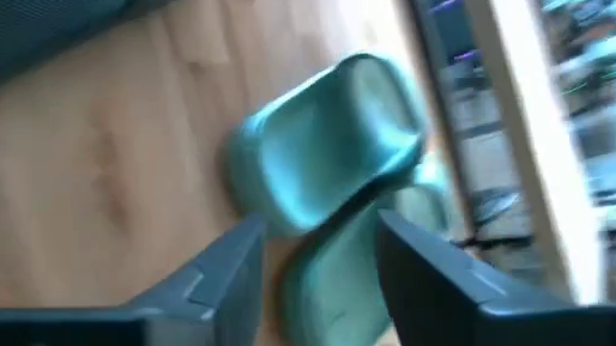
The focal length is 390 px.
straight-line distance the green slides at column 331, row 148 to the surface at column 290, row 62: 7.7 cm
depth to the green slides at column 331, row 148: 30.4 cm
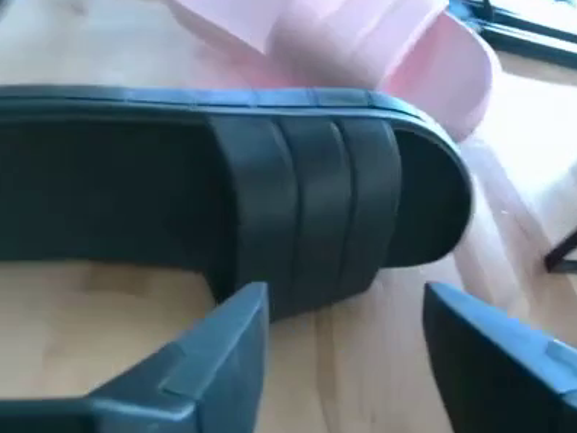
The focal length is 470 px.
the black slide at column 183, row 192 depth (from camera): 21.0 cm
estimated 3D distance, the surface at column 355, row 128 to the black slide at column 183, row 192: 8.0 cm
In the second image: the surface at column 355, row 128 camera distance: 20.1 cm
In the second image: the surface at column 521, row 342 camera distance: 7.3 cm
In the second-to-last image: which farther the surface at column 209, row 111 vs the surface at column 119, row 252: the surface at column 209, row 111
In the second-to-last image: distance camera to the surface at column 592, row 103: 305.5 cm
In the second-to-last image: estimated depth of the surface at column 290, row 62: 30.9 cm
